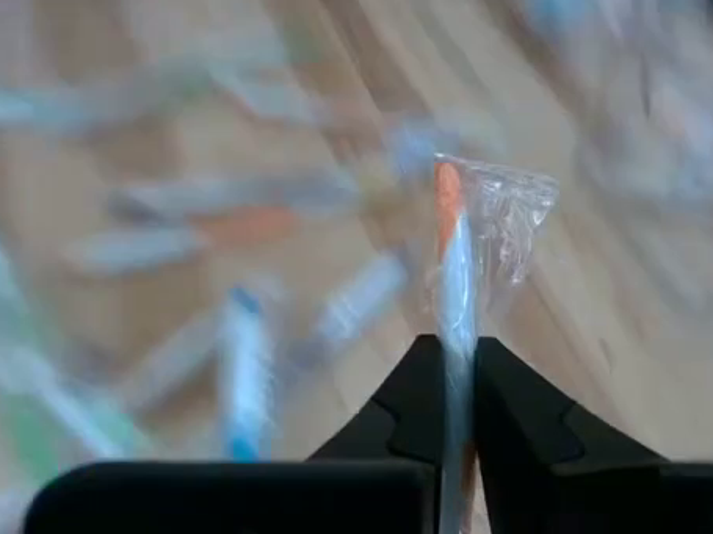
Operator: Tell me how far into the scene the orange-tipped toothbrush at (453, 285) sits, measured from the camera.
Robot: 0.104 m
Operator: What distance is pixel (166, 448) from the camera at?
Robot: 0.219 m
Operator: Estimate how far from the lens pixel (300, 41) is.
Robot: 0.376 m
